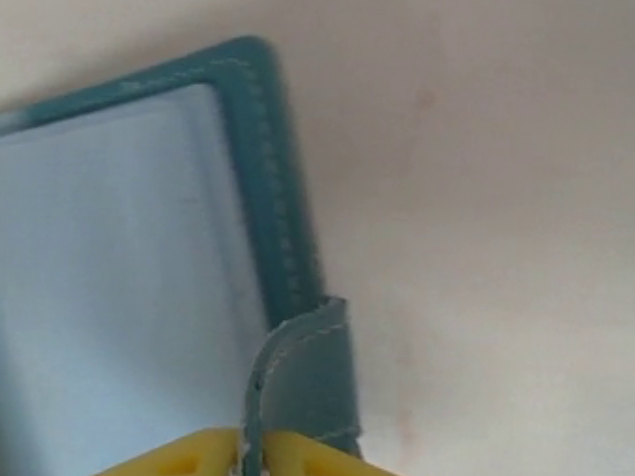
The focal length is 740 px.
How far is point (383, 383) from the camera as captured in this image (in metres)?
0.170

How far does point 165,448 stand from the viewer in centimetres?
8.5

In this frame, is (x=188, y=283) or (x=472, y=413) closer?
(x=188, y=283)

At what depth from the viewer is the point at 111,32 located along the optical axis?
5.80 inches

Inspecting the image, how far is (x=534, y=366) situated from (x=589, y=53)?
71 millimetres

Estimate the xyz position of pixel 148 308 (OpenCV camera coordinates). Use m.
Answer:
(-0.035, 0.015, 0.152)

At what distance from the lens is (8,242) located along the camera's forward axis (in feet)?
0.473

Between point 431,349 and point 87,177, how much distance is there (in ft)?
0.279

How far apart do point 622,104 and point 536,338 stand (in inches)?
2.17

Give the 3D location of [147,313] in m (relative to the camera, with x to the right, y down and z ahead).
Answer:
(-0.036, 0.016, 0.152)

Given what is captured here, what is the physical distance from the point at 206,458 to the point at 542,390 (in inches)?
4.46

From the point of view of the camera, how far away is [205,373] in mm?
157

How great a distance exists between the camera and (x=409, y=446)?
17.4 centimetres

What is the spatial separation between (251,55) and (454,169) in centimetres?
5.0

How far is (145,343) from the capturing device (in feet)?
0.501

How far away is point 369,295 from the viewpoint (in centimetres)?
16.6

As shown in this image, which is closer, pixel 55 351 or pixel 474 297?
pixel 55 351

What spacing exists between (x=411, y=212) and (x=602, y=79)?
5.0 centimetres

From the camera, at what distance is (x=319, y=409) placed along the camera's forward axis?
165 millimetres

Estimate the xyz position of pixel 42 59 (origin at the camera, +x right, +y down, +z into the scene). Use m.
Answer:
(-0.057, -0.037, 0.146)

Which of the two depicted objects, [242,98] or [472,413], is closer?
[242,98]
